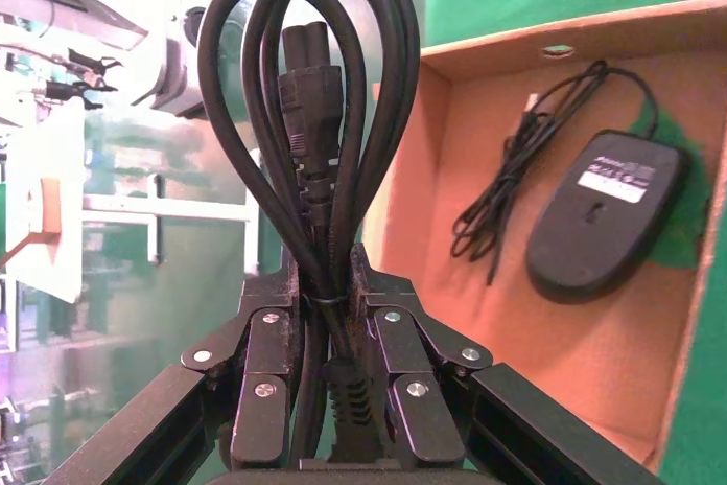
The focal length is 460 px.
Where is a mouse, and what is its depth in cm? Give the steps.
Location: (604, 215)
Opposite edges: (552, 298), (651, 140)
Apparent span = sqrt((651 - 552)**2 + (298 - 140)**2) = 186 px
Physical span ~ 10.6 cm
Depth = focal length * physical span / apparent span = 460 * 10.6 / 186 = 26.2 cm
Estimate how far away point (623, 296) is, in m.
0.273
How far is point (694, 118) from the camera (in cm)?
24.6
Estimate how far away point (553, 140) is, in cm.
30.0
